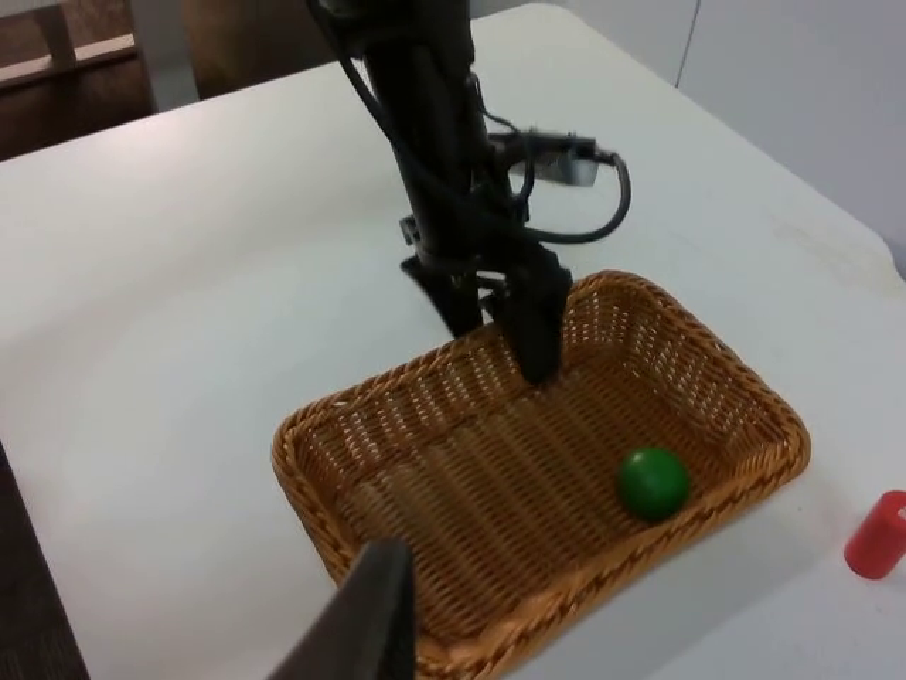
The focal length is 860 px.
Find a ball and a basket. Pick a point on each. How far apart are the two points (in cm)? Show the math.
Ball: pixel (656, 480), depth ≈ 52.6 cm
Basket: pixel (425, 427), depth ≈ 57.7 cm
Gap in the image plane ≈ 14.5 cm
Depth gap = 57.7 - 52.6 = 5.1 cm
Total distance = √(gap in the image plane² + depth gap²) = √(14.5² + 5.1²) = 15.4 cm
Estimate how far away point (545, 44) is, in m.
0.961
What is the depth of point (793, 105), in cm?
79.4
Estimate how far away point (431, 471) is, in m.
0.566
